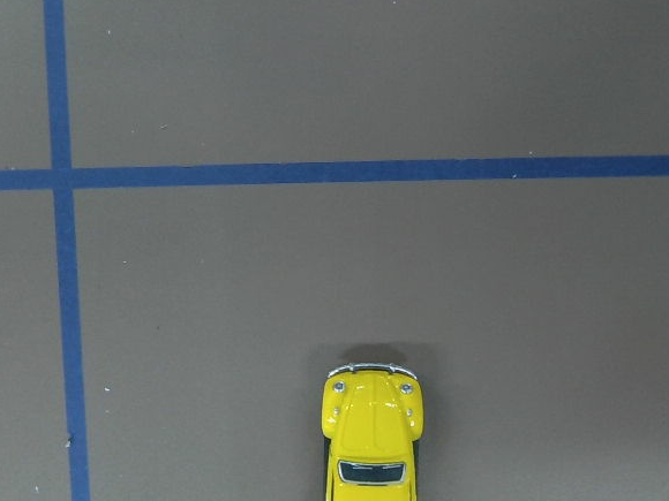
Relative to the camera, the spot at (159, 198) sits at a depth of 26.9 centimeters.
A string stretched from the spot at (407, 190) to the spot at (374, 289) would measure 5.2 centimeters.
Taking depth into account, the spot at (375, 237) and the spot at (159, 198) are 10.9 centimeters apart.
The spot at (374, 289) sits 26.8 centimeters from the camera.
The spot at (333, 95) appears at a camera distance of 26.0 centimeters.
